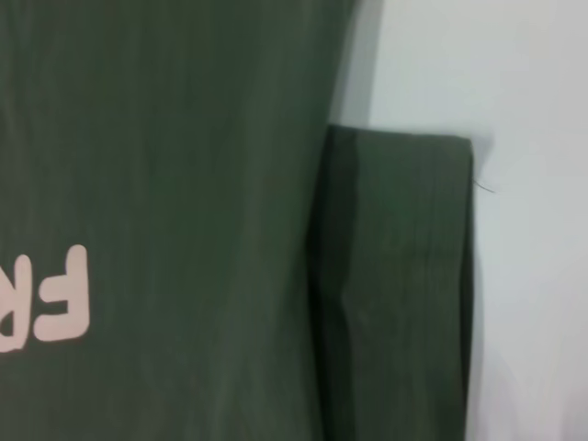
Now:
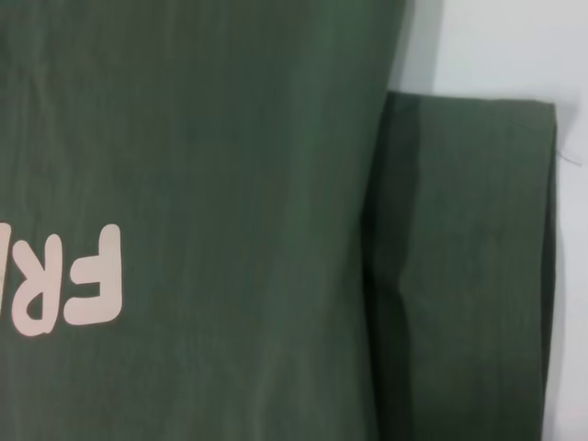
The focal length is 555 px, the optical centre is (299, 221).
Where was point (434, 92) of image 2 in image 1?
[369, 126]
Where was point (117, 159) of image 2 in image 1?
[82, 184]
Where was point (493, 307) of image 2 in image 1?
[421, 319]
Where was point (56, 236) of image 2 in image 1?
[25, 257]
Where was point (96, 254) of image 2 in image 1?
[64, 273]
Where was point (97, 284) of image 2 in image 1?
[66, 302]
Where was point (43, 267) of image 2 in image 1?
[14, 287]
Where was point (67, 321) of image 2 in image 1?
[37, 337]
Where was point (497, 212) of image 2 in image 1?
[424, 235]
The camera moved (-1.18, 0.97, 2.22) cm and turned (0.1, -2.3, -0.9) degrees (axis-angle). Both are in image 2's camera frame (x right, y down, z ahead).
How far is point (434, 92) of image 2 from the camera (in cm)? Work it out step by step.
Match in image 1: (369, 126)
Lens distortion: small
Corrected for the turn = (369, 126) rotated by (-0.1, 2.3, 0.9) degrees = (393, 128)
Parallax in x = 393 - 434 = -41 px
Pixels from centre = 393 - 299 = 94 px
Depth = (focal length * move right - pixels from centre * move ahead) / parallax = (555 * (-1.18) - 94 * 2.22) / (-41) = (-654.9 - 208.68) / (-41) = -863.58 / (-41) = 21.1 cm
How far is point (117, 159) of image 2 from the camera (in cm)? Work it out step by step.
Match in image 1: (82, 184)
Lens distortion: small
Corrected for the turn = (82, 184) rotated by (-0.1, 2.3, 0.9) degrees = (108, 182)
Parallax in y = 182 - 159 = 23 px
Pixels from centre = 182 - 221 = -39 px
Depth = (focal length * move down - pixels from centre * move ahead) / parallax = (555 * 0.97 - (-39) * 2.22) / 23 = (538.35 - (-86.58)) / 23 = 624.93 / 23 = 27.2 cm
